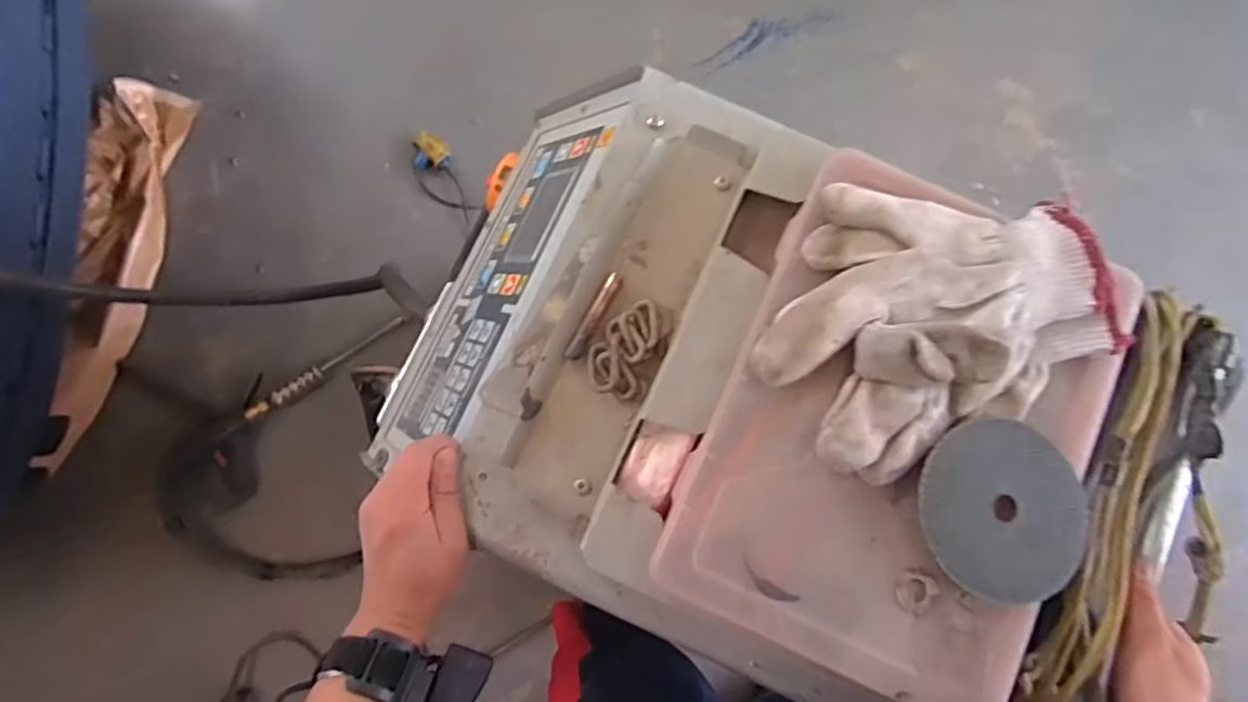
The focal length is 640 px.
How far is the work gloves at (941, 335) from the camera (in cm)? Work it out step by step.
Opposite edges: (754, 345), (1129, 345)
Physical size ≈ 21.8 cm
Size in pixels = 1129 − 754 = 375 px
Depth = focal length × physical size ÷ size in pixels = 640 × 21.8 ÷ 375 = 37.2 cm
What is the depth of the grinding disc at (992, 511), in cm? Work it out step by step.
Opposite edges: (1003, 418), (1003, 604)
Physical size ≈ 10.7 cm
Size in pixels = 604 − 418 = 186 px
Depth = focal length × physical size ÷ size in pixels = 640 × 10.7 ÷ 186 = 36.8 cm
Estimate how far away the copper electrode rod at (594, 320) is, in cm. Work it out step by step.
Opposite edges: (617, 273), (571, 360)
Physical size ≈ 6.7 cm
Size in pixels = √((617 − 571)² + (360 − 273)²) = 98 px
Depth = focal length × physical size ÷ size in pixels = 640 × 6.7 ÷ 98 = 43.8 cm
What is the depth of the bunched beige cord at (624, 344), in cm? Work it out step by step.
Opposite edges: (642, 299), (606, 393)
Physical size ≈ 6.8 cm
Size in pixels = √((642 − 606)² + (393 − 299)²) = 101 px
Depth = focal length × physical size ÷ size in pixels = 640 × 6.8 ÷ 101 = 43.1 cm
